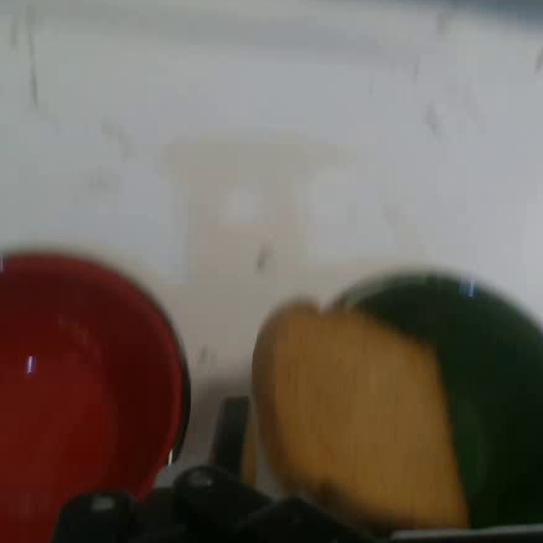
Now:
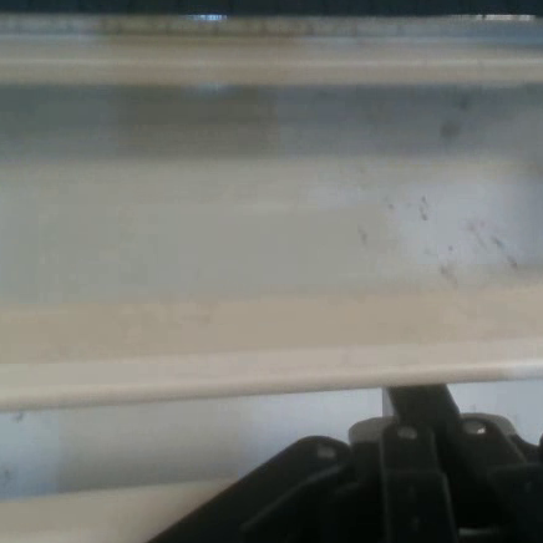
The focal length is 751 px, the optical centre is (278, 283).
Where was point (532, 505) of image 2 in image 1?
on the gripper
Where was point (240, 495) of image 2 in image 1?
on the gripper
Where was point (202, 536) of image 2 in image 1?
on the gripper
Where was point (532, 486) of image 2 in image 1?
on the gripper
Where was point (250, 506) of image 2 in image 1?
on the gripper
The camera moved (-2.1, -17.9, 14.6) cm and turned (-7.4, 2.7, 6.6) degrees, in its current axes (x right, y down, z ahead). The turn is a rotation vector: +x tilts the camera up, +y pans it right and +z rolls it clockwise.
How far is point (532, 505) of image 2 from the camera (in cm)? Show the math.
In image 1: it moves with the camera, so can't triangulate
Depth by eye ≈ 10.8 cm
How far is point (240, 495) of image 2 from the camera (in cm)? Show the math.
In image 1: it moves with the camera, so can't triangulate
Depth by eye ≈ 11.9 cm
